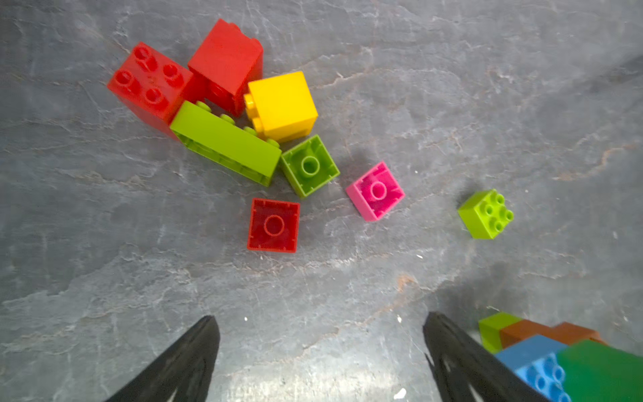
Question: If I drag the blue brick located at 530,357 straight away from the red square lego brick located at 275,215, which way does it move in the image, right or left?
Answer: Right.

Question: If you scatter-plot the objects' pixel coordinates on matplotlib's default y-up axes without inverting them, which of the red square lego brick located at 275,215 or the green brick located at 211,136 is plotted higher?
Answer: The red square lego brick.

Question: If someone wants the gripper to back off from the green brick located at 211,136, which way, right or left, should they move it in the camera's view?
Answer: Right.

Question: In a left-to-right scan of the image, is the blue brick located at 530,357 met before or after the midpoint?
Answer: After.

